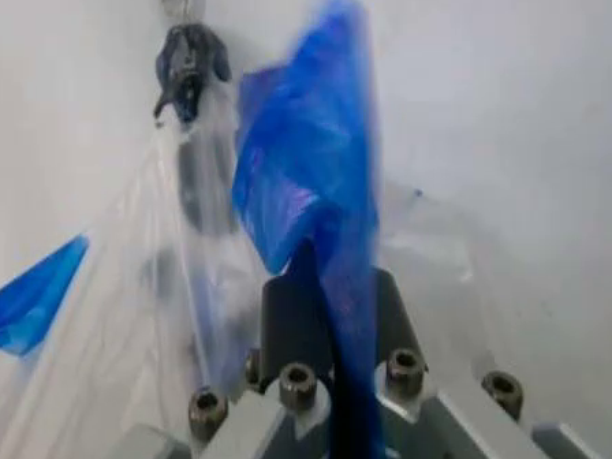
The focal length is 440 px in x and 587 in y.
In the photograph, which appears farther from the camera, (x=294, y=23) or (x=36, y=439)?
(x=36, y=439)

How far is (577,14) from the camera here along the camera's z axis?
252 millimetres

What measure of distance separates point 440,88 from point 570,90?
2.72 inches

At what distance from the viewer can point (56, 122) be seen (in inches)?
15.07

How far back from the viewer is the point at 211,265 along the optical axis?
0.32m

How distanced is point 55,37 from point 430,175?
312 millimetres

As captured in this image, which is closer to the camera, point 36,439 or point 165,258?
point 165,258

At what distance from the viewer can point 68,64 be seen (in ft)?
1.19

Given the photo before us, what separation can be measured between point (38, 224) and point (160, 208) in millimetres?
151

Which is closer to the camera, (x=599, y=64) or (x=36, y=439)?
(x=599, y=64)

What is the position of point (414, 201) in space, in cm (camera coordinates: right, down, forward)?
(7.1, -1.4, 30.2)

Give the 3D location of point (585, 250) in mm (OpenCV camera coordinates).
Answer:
(169, 10, 282)

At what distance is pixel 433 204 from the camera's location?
30.1 centimetres

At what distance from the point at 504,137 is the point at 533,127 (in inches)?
0.61

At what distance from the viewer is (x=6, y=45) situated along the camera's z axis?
375 millimetres

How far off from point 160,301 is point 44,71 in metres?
0.18

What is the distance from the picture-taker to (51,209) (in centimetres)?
41.3

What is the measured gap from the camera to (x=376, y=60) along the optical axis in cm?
28.9

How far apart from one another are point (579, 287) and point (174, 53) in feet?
0.94

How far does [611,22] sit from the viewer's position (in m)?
0.25

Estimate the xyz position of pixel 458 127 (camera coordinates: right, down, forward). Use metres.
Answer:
(0.093, -0.047, 0.285)

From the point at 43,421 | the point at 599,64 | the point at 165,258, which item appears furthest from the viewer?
the point at 43,421

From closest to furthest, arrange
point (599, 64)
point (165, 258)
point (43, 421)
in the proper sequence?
point (599, 64), point (165, 258), point (43, 421)
